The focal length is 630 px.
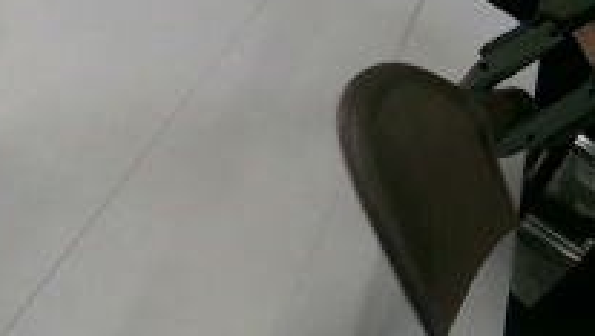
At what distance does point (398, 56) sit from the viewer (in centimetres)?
42.6

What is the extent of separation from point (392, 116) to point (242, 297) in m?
0.157

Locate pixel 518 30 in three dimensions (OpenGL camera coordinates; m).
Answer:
(0.081, 0.051, -0.236)

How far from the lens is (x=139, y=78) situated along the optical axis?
1.013ft

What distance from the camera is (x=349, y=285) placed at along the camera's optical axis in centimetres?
29.7

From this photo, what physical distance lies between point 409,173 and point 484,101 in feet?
0.328

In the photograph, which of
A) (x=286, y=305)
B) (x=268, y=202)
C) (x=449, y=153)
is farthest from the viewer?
(x=268, y=202)

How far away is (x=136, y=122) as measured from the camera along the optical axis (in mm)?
293

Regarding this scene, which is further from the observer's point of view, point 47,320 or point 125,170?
point 125,170

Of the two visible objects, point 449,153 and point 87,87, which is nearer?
point 449,153

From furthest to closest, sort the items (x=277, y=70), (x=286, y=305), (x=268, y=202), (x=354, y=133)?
1. (x=277, y=70)
2. (x=268, y=202)
3. (x=286, y=305)
4. (x=354, y=133)

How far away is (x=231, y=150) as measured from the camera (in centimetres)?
31.0

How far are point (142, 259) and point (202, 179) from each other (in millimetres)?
53

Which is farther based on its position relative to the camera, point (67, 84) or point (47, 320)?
point (67, 84)

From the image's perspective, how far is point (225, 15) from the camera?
0.367 metres

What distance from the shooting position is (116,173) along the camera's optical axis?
0.272 meters

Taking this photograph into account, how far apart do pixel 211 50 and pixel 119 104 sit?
72mm

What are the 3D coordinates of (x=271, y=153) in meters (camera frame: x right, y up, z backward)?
(-0.014, 0.007, -0.322)

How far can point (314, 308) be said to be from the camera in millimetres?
280

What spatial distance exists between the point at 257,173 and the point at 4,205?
120 mm

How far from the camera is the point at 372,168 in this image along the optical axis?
0.115 meters

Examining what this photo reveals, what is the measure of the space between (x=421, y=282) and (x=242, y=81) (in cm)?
24.8

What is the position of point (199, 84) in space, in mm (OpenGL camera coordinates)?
(-52, 44, -326)
